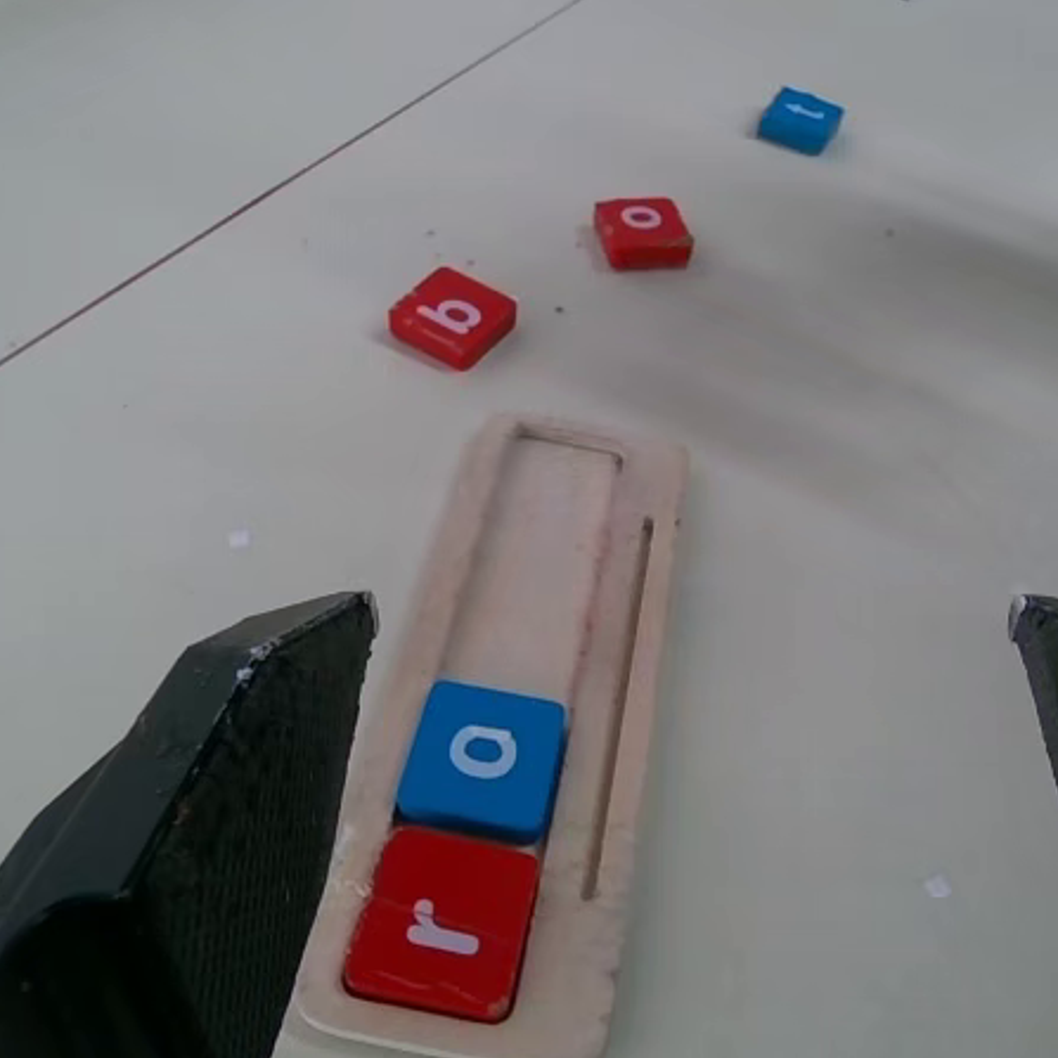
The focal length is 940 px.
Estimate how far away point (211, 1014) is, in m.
0.064
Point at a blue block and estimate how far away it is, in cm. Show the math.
Location: (486, 746)
Opposite edges: (412, 747), (558, 776)
Size in pixels = sqrt((558 - 412)^2 + (776 - 747)^2) = 149 px
Physical size ≈ 3.1 cm
Depth = focal length * physical size / size in pixels = 940 * 3.1 / 149 = 19.6 cm
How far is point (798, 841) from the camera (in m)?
0.194
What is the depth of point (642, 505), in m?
0.247
